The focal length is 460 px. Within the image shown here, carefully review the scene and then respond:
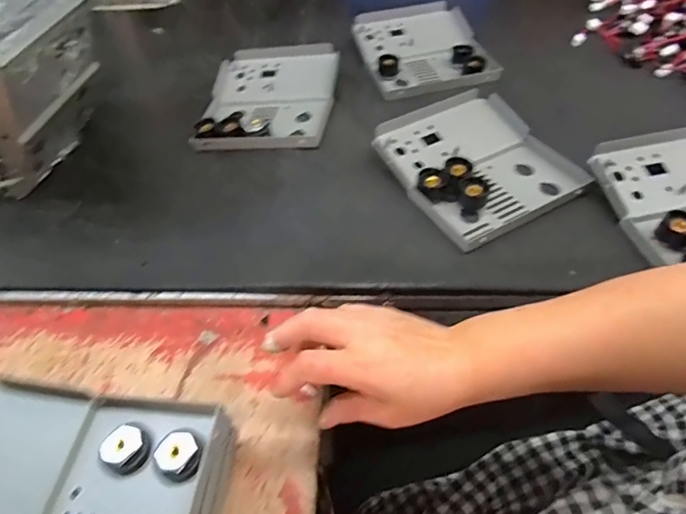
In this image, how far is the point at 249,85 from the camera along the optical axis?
0.613 m

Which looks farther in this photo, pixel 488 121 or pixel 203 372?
pixel 488 121

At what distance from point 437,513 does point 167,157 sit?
0.470 metres

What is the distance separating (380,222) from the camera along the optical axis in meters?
0.474

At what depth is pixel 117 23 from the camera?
865 millimetres

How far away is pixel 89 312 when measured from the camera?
415 mm

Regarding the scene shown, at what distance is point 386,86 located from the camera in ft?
1.964

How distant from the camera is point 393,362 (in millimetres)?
275

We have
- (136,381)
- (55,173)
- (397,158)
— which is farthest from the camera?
(55,173)

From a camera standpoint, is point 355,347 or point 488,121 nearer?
point 355,347

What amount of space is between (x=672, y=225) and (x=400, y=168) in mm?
249

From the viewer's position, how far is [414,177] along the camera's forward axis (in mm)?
460

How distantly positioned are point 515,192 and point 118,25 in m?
0.806

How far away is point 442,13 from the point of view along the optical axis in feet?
2.235

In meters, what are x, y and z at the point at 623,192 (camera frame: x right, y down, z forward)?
(0.266, -0.062, 0.437)

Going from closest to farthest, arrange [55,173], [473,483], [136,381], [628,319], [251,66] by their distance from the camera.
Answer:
[628,319] < [136,381] < [473,483] < [55,173] < [251,66]

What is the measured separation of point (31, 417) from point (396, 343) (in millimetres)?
242

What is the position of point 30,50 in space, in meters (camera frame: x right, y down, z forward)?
(-0.292, -0.193, 0.430)

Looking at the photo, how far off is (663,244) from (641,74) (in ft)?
1.045

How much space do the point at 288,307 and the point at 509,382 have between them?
0.206m

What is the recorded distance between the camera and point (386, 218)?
1.561 ft

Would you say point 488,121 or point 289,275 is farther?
point 488,121

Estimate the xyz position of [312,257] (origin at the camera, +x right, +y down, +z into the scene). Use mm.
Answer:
(-30, 1, 451)
